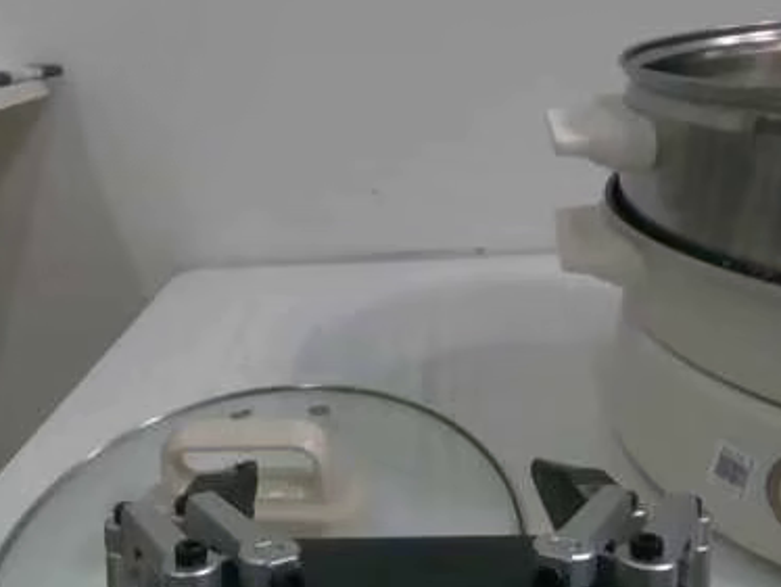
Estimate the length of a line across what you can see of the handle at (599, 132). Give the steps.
Physical size: about 4.9 cm
Edge pixels: (550, 132), (654, 132)
Size in pixels = 654 - 550 = 104 px
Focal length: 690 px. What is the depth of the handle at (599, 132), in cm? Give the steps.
Distance = focal length * physical size / size in pixels = 690 * 4.9 / 104 = 32.5 cm
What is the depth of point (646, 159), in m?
0.316
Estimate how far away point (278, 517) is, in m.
0.349
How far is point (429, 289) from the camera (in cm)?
64.8
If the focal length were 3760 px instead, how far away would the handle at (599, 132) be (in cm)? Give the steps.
Distance = focal length * physical size / size in pixels = 3760 * 4.9 / 104 = 177.2 cm
